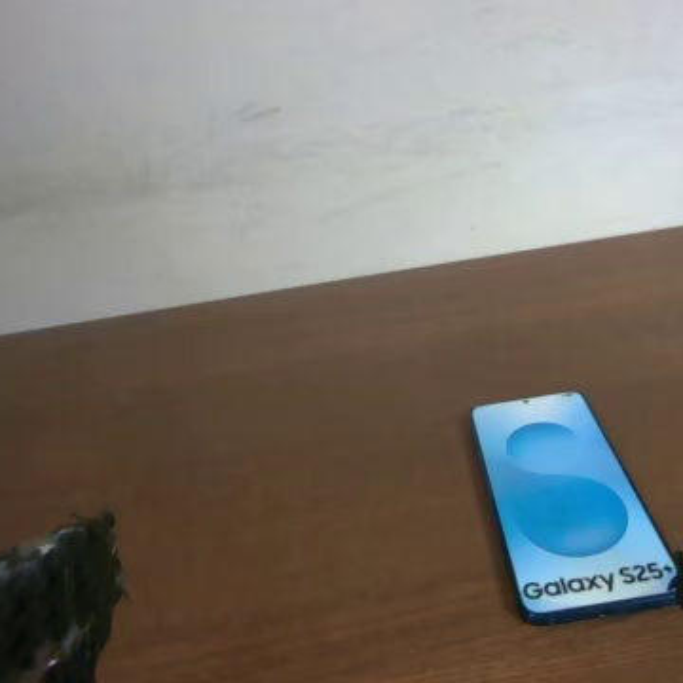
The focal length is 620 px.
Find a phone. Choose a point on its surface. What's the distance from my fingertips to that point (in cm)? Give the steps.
Where the fingertips would meet: at (405, 561), depth ≈ 9.5 cm
Phone: at (589, 556), depth ≈ 29.4 cm
Forward = object depth - fingertip depth = 29.4 - 9.5 = 19.9 cm
Right of the fingertips ≈ 8.6 cm
Down from the fingertips ≈ 6.8 cm
Distance = √(forward² + right² + down²) = √(19.9² + 8.6² + 6.8²) = 22.7 cm
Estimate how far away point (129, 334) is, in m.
0.592
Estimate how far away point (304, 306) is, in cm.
59.8
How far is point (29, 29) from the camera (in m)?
0.504
